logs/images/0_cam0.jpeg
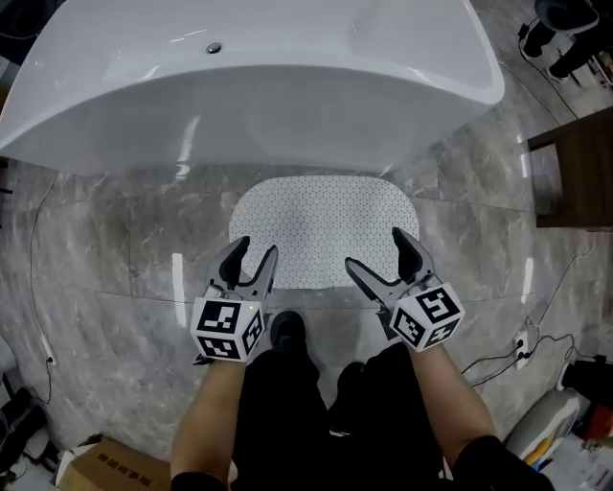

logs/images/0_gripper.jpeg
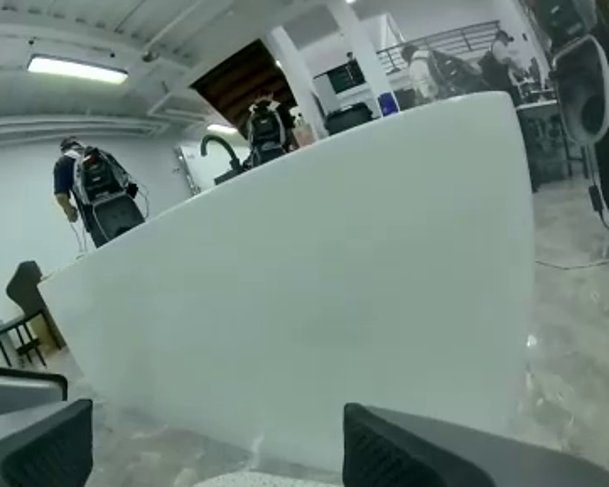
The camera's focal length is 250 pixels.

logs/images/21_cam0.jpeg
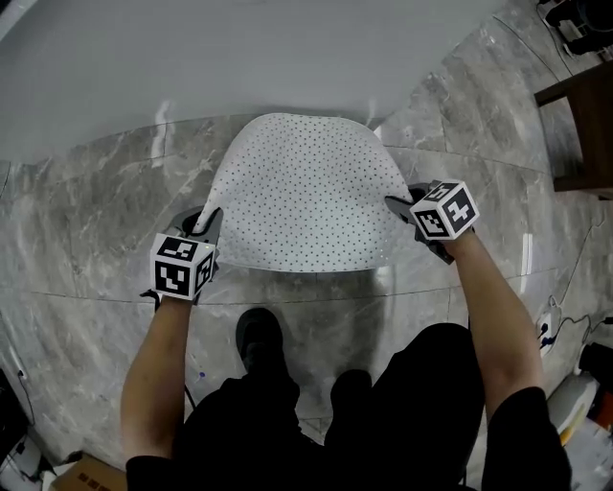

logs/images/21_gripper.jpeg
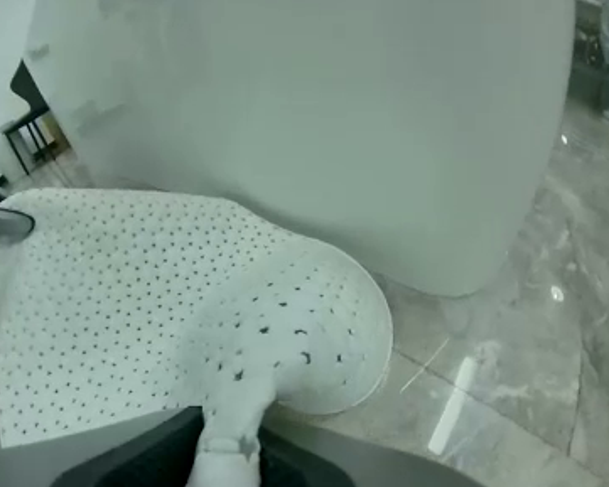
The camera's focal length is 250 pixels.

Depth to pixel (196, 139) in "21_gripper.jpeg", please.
approx. 1.2 feet
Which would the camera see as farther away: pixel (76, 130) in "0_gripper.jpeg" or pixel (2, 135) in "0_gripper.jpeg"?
pixel (76, 130) in "0_gripper.jpeg"
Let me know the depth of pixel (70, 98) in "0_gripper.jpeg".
approx. 7.4 feet
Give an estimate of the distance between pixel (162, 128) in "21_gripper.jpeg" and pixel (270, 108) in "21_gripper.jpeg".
approx. 0.8 feet
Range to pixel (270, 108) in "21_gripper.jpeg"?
approx. 0.9 feet
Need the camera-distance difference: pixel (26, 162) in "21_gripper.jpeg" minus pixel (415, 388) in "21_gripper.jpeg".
approx. 3.5 feet
